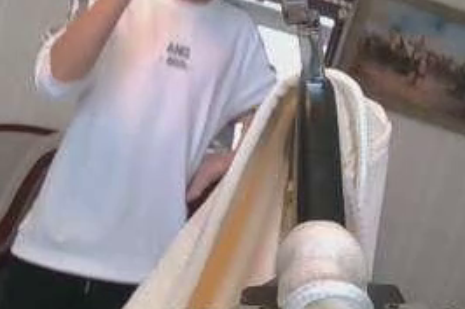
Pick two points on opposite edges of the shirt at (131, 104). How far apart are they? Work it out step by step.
Real size ≈ 61.8 cm
Edges: (31, 260), (197, 4)
Size in the image = √((197 − 31)² + (260 − 4)²) = 305 px
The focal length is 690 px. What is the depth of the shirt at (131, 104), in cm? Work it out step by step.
Distance from the camera = focal length × real size ÷ size in the image = 690 × 61.8 ÷ 305 = 139.8 cm
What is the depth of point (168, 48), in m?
1.398
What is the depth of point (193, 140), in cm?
142.1
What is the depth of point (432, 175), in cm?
360.7
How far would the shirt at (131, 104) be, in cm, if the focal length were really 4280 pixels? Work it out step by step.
Distance from the camera = focal length × real size ÷ size in the image = 4280 × 61.8 ÷ 305 = 867.2 cm
